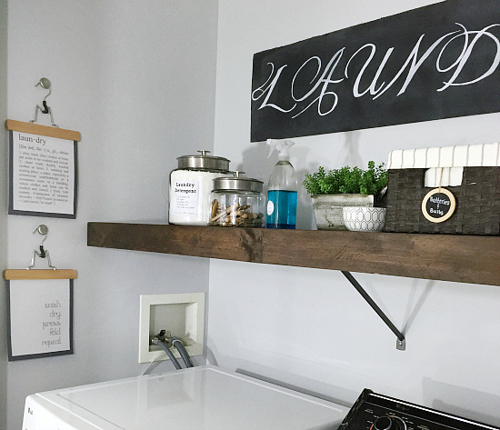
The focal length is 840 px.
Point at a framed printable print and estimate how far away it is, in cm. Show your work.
Pixel: (42, 170)
Opposite edges: (35, 124), (48, 215)
Apparent span = sqrt((48 - 35)^2 + (215 - 124)^2) = 92 px
Physical span ≈ 28.2 cm
Depth = focal length * physical span / apparent span = 840 * 28.2 / 92 = 257.5 cm
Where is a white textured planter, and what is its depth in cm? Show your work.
Pixel: (335, 209)
Opposite edges: (315, 216), (373, 196)
Apparent span = sqrt((373 - 315)^2 + (216 - 196)^2) = 61 px
Physical span ≈ 16.5 cm
Depth = focal length * physical span / apparent span = 840 * 16.5 / 61 = 227.2 cm
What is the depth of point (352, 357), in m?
2.491
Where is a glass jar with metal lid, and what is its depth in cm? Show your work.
Pixel: (194, 187)
Opposite edges: (179, 224), (209, 151)
Apparent span = sqrt((209 - 179)^2 + (224 - 151)^2) = 79 px
Physical span ≈ 23.7 cm
Depth = focal length * physical span / apparent span = 840 * 23.7 / 79 = 252.0 cm
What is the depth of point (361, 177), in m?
2.208
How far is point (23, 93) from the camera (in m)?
2.527
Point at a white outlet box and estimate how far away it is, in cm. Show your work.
Pixel: (172, 322)
Opposite edges: (139, 343), (204, 303)
Apparent span = sqrt((204 - 139)^2 + (343 - 303)^2) = 76 px
Physical span ≈ 26.5 cm
Depth = focal length * physical span / apparent span = 840 * 26.5 / 76 = 292.9 cm
